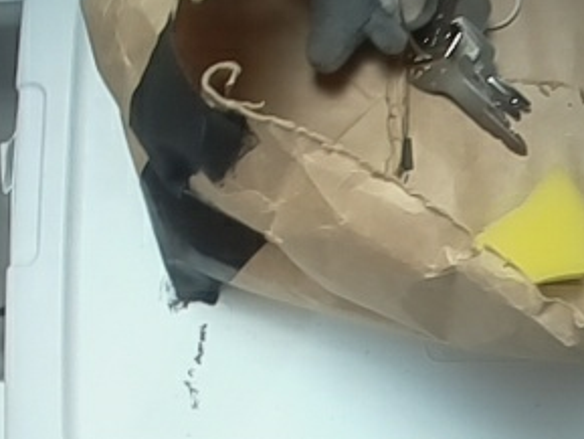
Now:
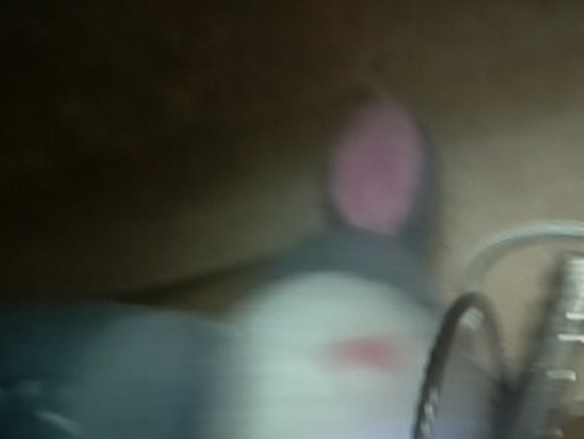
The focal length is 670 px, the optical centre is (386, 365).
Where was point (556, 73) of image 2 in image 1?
out of view
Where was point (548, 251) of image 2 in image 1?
out of view
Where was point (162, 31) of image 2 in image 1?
out of view
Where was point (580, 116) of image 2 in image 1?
out of view
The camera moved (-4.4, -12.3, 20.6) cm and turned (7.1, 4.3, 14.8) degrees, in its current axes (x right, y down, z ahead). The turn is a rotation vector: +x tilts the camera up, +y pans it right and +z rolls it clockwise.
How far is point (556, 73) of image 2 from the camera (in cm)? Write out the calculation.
Same point in image 1: out of view, so can't triangulate
Estimated depth ≈ 9.9 cm
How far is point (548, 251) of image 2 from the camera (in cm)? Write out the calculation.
Same point in image 1: out of view, so can't triangulate
Estimated depth ≈ 10.2 cm
